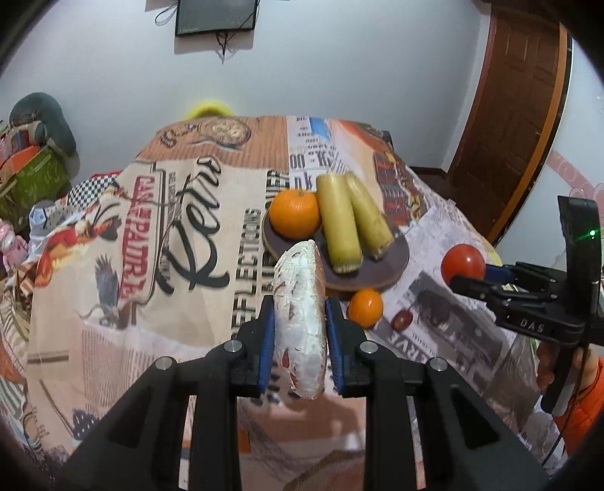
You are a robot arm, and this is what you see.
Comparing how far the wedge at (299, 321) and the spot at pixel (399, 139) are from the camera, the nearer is the wedge at (299, 321).
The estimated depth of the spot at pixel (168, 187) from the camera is 0.335 m.
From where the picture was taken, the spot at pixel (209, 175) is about 0.350 m away.
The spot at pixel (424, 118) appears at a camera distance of 1.500 m.
